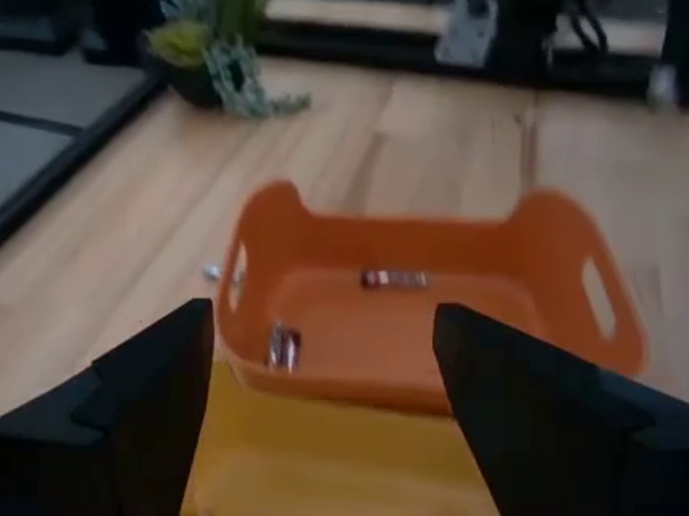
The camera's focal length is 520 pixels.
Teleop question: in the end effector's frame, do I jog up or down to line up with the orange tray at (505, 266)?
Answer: down
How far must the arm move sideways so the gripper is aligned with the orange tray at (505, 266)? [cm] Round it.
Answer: right by 14
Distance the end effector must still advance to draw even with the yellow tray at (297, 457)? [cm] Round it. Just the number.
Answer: 13
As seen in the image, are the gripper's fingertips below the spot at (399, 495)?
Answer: No.
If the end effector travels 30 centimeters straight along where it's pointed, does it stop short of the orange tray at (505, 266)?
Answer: No.
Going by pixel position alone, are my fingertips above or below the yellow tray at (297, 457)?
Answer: Above.
